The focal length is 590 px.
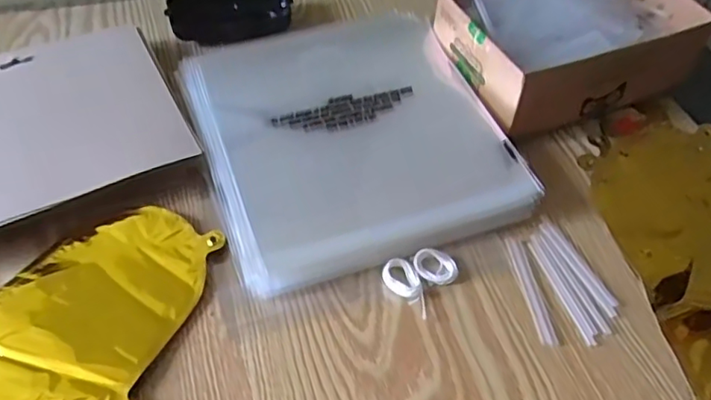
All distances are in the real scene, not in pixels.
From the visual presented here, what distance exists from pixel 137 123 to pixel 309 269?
0.185 metres

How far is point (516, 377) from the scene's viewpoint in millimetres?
361

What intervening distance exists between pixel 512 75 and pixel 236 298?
0.829 ft

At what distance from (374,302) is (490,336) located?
0.077 meters

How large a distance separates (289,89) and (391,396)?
0.252 meters

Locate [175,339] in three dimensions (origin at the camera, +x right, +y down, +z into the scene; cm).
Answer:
(-11.3, 8.7, 36.8)

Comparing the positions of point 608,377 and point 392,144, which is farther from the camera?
point 392,144

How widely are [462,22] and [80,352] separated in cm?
36.7

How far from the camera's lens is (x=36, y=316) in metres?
0.368

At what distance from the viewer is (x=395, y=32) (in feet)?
1.709

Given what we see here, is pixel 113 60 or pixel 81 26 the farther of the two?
pixel 81 26

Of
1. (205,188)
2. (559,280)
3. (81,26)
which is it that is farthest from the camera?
(81,26)

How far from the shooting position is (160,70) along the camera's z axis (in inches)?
19.05

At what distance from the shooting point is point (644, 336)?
38.2 centimetres

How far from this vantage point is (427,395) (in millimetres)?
352

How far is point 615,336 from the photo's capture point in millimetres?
380

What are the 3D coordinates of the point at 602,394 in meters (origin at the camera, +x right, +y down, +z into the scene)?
(0.148, 0.117, 0.357)

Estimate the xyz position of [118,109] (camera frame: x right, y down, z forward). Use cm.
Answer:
(-18.7, -7.2, 46.4)

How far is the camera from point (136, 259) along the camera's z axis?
15.54 inches

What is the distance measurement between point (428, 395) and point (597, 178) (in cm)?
22.4

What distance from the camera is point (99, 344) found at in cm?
35.9

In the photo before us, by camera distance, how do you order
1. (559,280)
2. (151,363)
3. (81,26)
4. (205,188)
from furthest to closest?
(81,26), (205,188), (559,280), (151,363)

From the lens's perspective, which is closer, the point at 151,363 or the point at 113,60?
the point at 151,363
